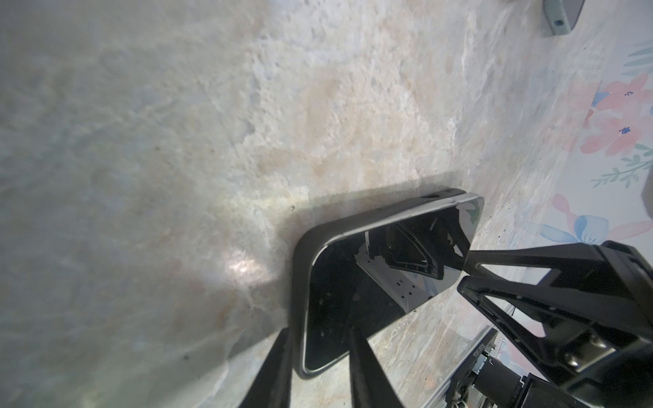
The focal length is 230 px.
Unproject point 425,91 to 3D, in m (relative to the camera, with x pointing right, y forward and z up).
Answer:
(0.055, 0.119, 0.057)

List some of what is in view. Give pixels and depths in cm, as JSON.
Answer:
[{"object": "phone", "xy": [353, 282], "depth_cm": 10.4}]

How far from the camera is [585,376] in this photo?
0.441ft

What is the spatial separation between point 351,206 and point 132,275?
83mm

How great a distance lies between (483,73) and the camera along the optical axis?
0.493 feet

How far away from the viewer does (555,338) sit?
145mm

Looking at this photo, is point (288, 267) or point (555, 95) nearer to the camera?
point (288, 267)

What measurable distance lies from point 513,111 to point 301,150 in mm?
223

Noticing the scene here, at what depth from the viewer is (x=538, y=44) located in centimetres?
19.4

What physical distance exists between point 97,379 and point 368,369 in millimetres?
78

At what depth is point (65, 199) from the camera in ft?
0.167

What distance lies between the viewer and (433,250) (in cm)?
13.8

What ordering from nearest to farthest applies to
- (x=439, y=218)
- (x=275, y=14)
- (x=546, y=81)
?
(x=275, y=14) < (x=439, y=218) < (x=546, y=81)

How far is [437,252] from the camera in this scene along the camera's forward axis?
0.468 ft

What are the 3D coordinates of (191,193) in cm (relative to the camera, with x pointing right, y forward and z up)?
(-3.7, 6.6, 0.4)

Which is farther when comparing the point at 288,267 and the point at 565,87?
the point at 565,87

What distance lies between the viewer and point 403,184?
0.130 m

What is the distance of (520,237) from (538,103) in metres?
0.240
